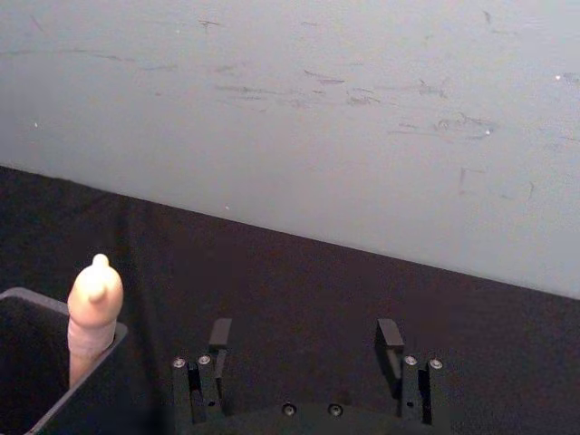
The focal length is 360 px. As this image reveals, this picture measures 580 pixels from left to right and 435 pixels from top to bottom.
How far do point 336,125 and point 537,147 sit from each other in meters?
0.181

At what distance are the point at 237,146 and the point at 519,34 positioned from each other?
0.914 feet

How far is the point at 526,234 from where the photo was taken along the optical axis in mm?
354

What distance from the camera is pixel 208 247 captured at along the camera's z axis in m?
0.393

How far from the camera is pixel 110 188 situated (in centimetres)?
49.8

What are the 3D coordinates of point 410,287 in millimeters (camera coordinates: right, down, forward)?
(123, 70, 357)

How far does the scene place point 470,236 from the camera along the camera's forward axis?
1.223 ft

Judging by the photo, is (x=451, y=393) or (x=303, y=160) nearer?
(x=451, y=393)

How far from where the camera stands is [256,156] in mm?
405

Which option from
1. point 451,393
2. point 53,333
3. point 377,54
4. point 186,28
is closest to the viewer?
point 53,333

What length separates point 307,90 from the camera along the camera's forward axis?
35.1 centimetres

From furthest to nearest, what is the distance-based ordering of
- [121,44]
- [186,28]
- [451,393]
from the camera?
[121,44] > [186,28] > [451,393]

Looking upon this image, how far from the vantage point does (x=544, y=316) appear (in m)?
0.332

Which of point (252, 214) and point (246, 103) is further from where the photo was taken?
point (252, 214)

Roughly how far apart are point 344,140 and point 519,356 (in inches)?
9.74

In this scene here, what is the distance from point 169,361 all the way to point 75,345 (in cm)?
15.8

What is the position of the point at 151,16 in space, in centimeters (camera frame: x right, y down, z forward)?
(-13.9, -20.6, 36.1)

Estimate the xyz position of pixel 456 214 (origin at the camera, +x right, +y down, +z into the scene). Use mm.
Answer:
(173, -4, 366)

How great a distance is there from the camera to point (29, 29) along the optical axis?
1.351ft

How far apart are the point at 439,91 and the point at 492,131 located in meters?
0.060

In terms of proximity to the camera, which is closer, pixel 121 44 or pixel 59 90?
pixel 121 44

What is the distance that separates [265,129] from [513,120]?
235 mm

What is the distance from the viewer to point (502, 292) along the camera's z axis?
358 mm
